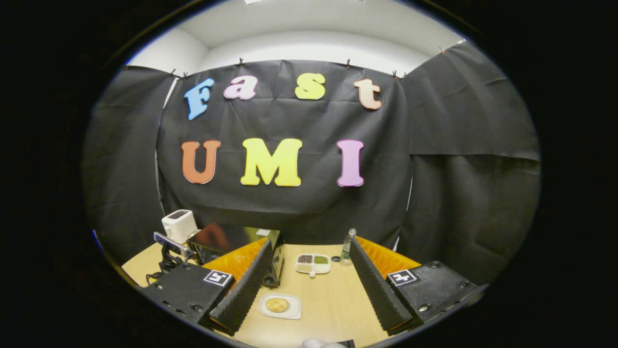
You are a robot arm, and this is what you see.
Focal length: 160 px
How far back from the lens is pixel (285,269)?
The camera is 57.3 cm from pixel (285,269).

From this vantage point, how far off is pixel (301,267)?
That's 58.4 cm.

What is the distance between pixel (328,238) and pixel (285,269), measured point to point?
Somewhere around 39.5 cm.

40 cm — is pixel (328,238) closer than that to the camera?
No.

I'd like the distance from the camera to pixel (310,173).
87.6 cm, roughly.

